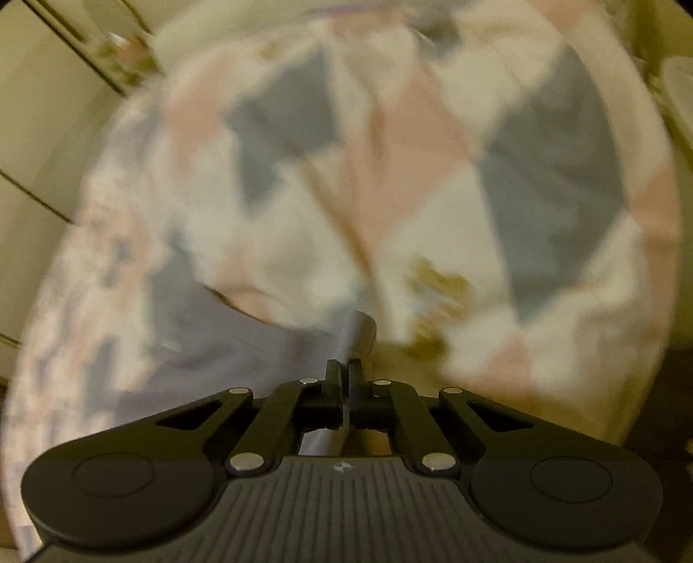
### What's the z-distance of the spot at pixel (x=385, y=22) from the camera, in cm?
28.5 cm

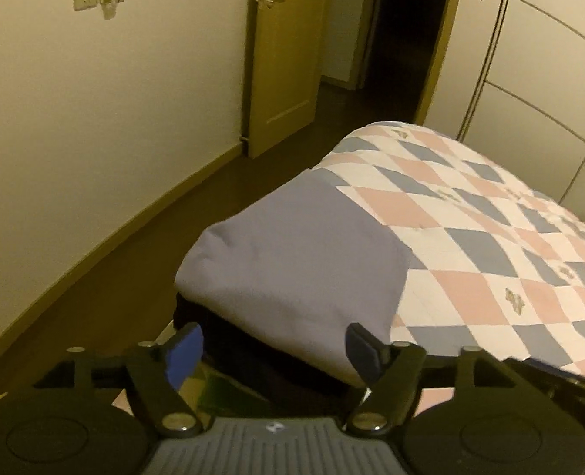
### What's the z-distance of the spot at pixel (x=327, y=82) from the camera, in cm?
314.1 cm

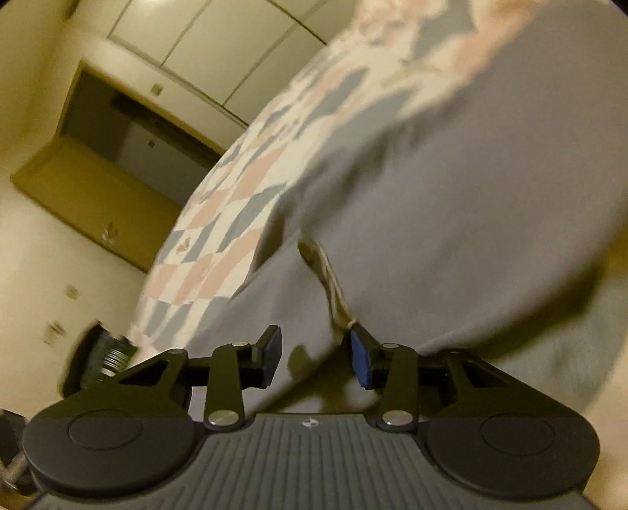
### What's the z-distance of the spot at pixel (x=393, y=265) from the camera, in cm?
14.0 cm

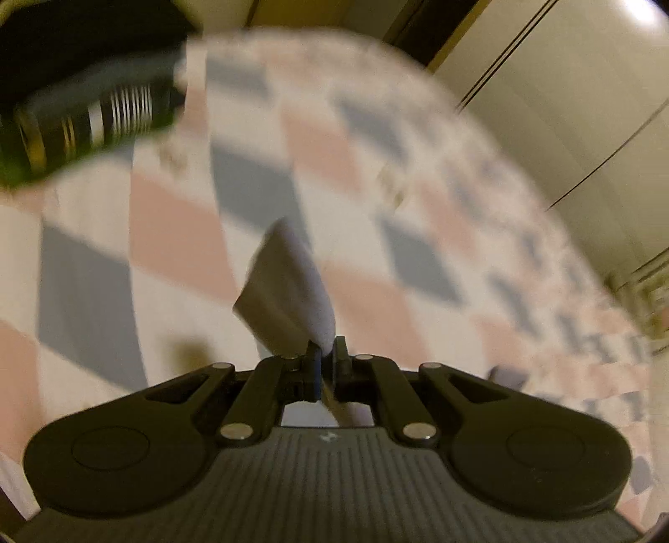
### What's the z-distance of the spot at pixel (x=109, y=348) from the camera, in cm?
24.3 cm

